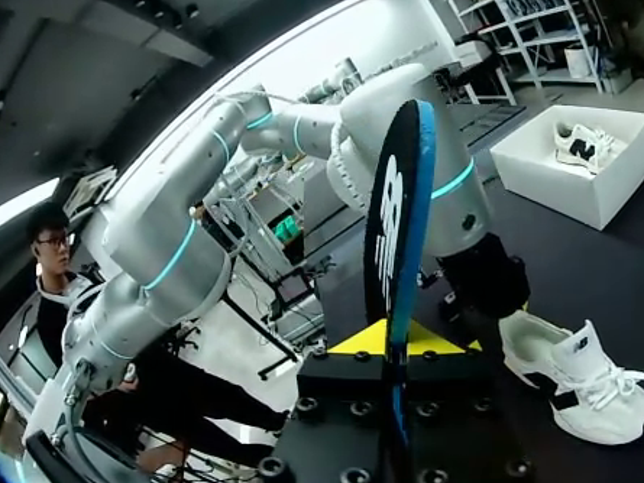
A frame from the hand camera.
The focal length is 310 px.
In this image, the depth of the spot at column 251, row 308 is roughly 10.9 feet.
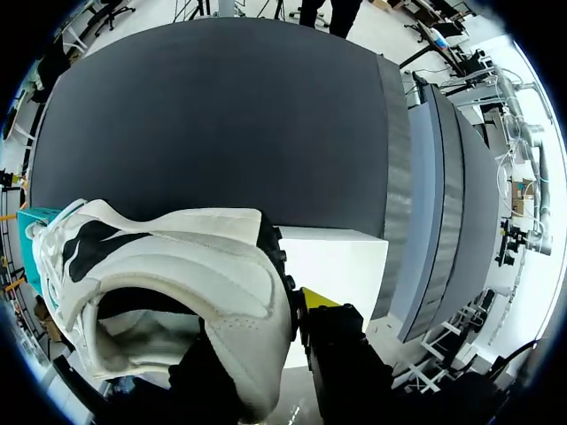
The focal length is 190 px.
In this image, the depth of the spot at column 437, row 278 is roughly 2.0 feet.
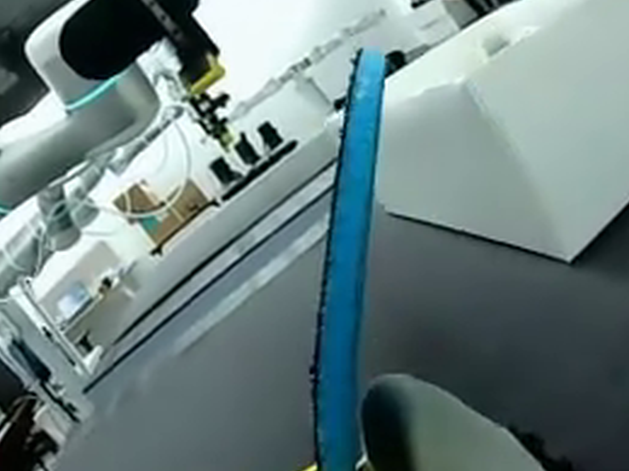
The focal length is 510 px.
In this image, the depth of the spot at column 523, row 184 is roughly 1.0 feet.
